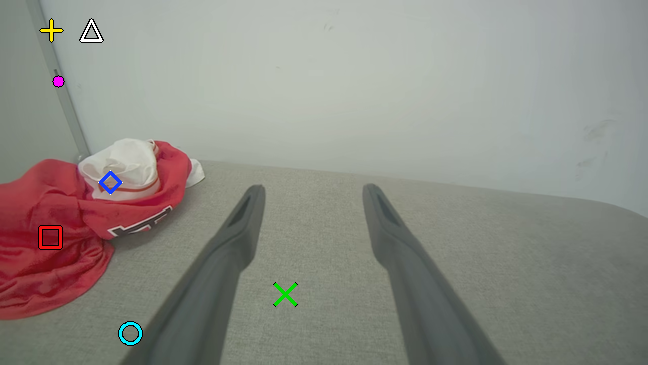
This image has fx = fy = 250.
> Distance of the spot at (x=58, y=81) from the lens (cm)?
It's 58.3 centimeters away.
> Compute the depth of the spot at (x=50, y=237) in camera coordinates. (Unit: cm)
Roughly 21.5 centimeters from the viewpoint.
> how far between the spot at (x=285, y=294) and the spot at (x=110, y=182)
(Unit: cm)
Roughly 22.7 centimeters.
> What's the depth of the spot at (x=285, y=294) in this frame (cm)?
Close to 23.4 centimeters.
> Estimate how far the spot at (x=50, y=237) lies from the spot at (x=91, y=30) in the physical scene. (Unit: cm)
That's roughly 59.3 centimeters.
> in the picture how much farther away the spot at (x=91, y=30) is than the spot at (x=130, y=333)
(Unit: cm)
It's 35.5 centimeters farther away.
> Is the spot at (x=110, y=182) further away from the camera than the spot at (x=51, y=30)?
No
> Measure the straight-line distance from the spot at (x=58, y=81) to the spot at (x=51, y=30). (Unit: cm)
Close to 11.9 centimeters.
